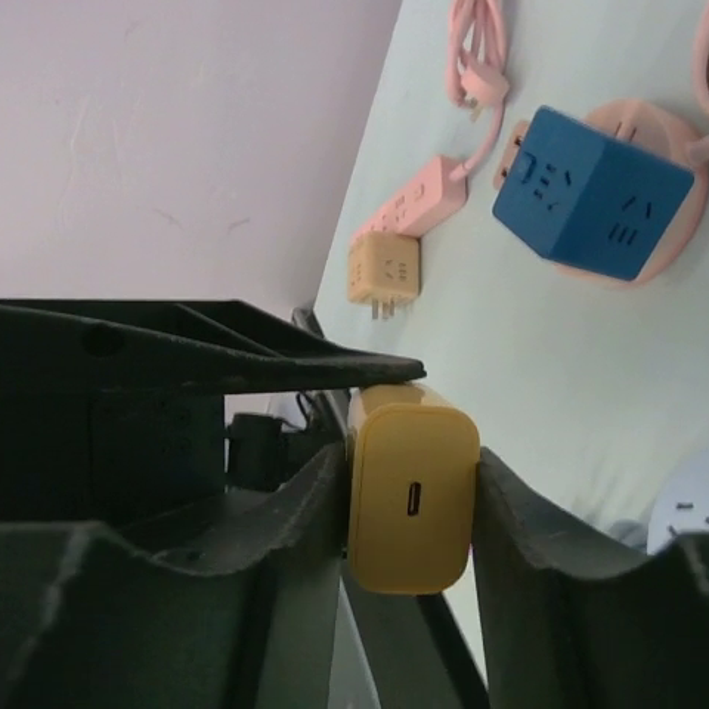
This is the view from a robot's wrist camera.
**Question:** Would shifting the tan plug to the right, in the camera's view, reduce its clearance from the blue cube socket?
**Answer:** yes

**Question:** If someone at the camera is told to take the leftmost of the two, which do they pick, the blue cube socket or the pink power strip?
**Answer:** the pink power strip

